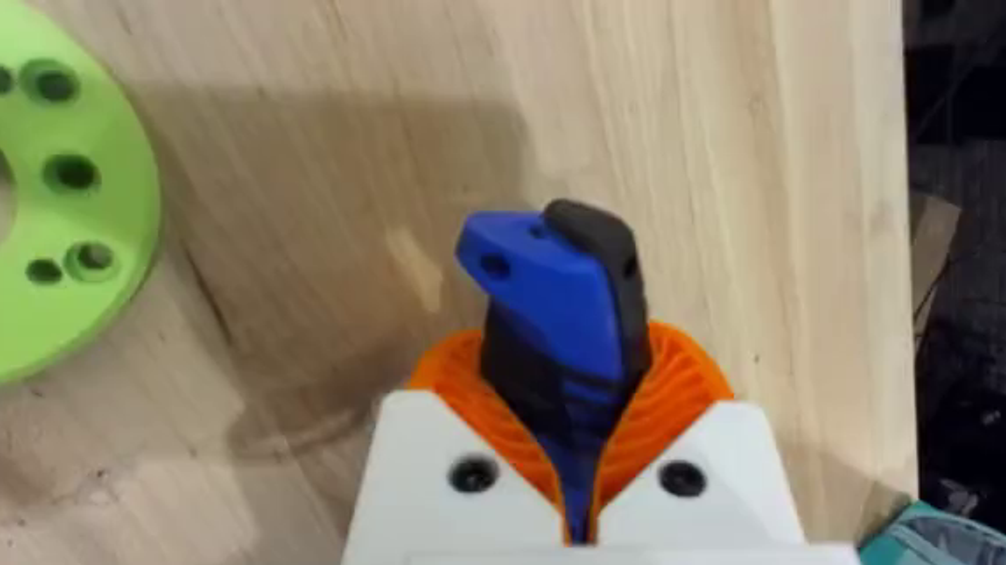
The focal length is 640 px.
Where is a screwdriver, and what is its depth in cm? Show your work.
Pixel: (550, 288)
Edge pixels: (491, 385), (651, 352)
Size in pixels = sqrt((651 - 491)**2 + (385 - 352)**2) = 163 px
Physical size ~ 4.3 cm
Distance from the camera = focal length * physical size / size in pixels = 640 * 4.3 / 163 = 16.9 cm
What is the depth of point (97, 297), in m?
0.146
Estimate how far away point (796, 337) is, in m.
0.315
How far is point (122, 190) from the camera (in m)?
0.144
